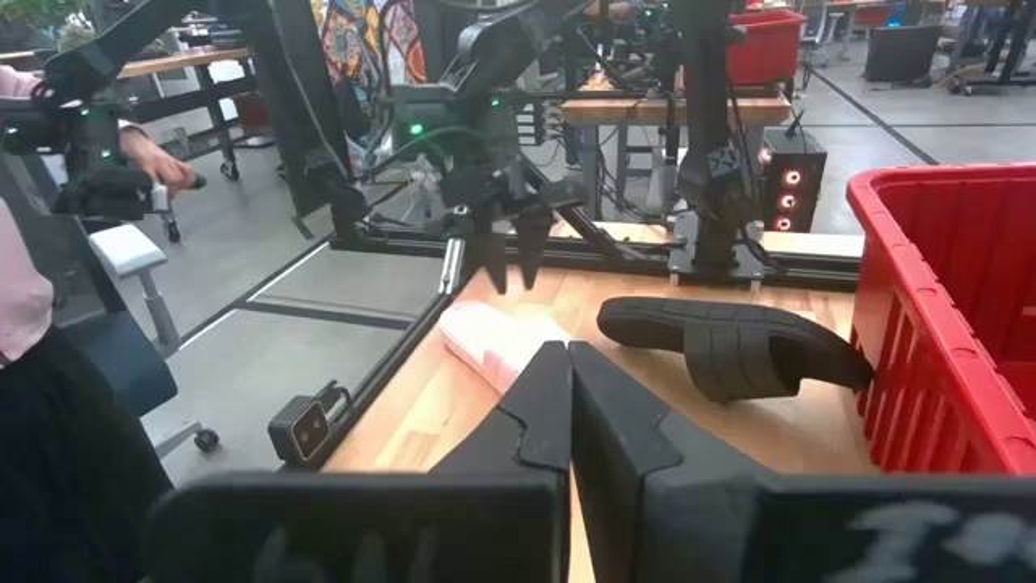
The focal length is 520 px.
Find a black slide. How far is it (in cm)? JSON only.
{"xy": [753, 347], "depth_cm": 45.3}
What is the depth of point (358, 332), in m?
2.307
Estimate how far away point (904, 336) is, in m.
0.376
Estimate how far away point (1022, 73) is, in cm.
515.6
